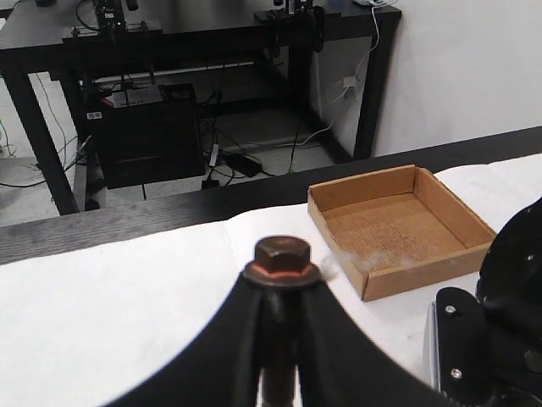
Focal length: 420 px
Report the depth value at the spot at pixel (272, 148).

Approx. 6.8 feet

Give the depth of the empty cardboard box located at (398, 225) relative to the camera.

Approx. 1.7 feet

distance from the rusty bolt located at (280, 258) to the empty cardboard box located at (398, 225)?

Approx. 1.4 feet

